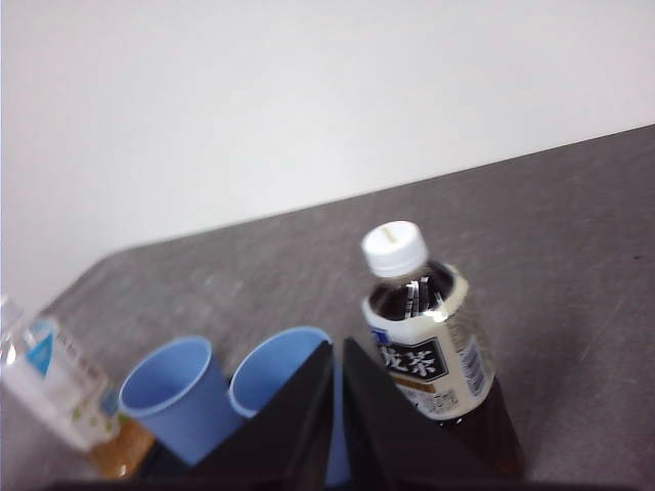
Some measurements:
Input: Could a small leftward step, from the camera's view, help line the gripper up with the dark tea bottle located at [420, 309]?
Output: no
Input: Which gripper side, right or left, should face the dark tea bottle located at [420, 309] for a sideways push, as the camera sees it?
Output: right
